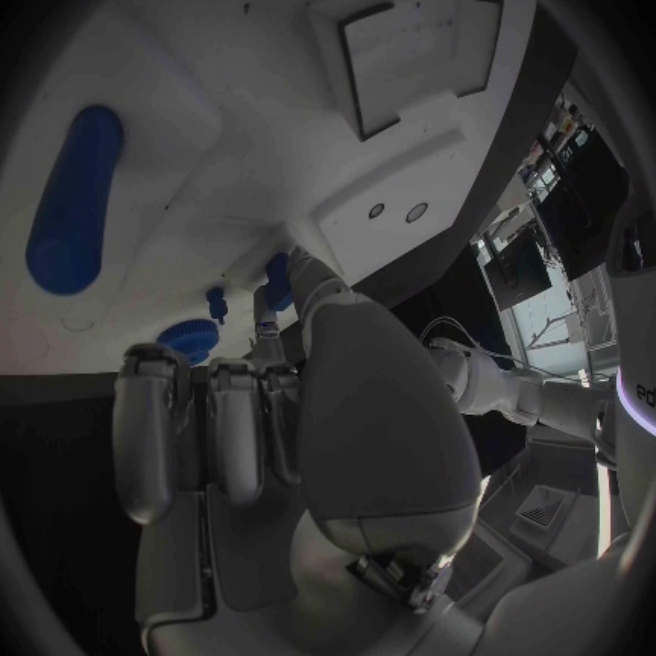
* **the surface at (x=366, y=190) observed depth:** 11.7 centimetres.
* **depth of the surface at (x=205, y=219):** 8.3 centimetres.
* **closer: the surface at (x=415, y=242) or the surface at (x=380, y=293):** The surface at (x=415, y=242).
